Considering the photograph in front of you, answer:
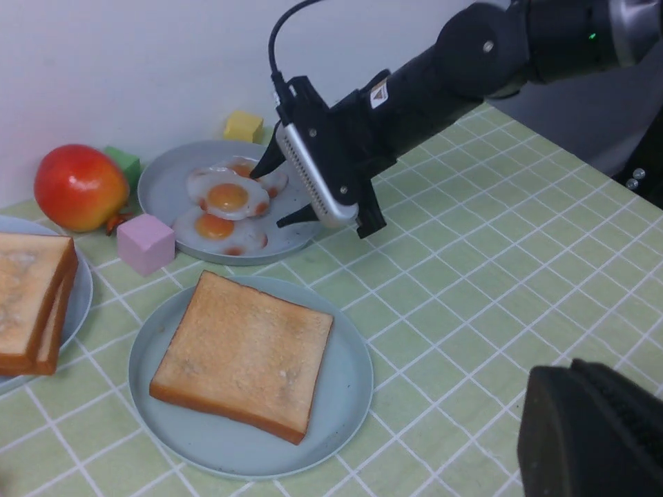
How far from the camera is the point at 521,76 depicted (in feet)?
1.341

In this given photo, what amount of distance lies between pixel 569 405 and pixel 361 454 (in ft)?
1.347

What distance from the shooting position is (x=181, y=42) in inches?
24.79

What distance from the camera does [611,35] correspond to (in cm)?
37.4

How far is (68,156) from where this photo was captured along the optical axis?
1.779 ft

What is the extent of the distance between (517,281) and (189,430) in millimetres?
398

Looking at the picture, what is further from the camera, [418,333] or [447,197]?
[447,197]

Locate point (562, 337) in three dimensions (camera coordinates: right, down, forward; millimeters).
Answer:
(235, 90, 637)

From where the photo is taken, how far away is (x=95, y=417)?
1.506 ft

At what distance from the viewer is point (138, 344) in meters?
0.492

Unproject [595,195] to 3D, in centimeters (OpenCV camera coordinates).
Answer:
(36.9, -7.4, 87.8)

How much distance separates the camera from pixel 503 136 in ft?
3.158

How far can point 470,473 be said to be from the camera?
49.2 centimetres

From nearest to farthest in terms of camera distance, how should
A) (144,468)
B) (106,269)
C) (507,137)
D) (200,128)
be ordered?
1. (144,468)
2. (106,269)
3. (200,128)
4. (507,137)

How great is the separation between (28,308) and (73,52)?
24.5 cm

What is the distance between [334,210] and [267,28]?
1.085ft

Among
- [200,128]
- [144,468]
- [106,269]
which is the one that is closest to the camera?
[144,468]

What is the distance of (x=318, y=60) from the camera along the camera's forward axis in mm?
790

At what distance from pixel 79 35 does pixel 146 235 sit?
184 mm

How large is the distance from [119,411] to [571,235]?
1.894 feet

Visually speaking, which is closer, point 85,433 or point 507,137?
point 85,433

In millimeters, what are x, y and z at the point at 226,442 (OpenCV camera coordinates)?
(-78, 145, 462)

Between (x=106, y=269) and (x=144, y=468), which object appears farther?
(x=106, y=269)
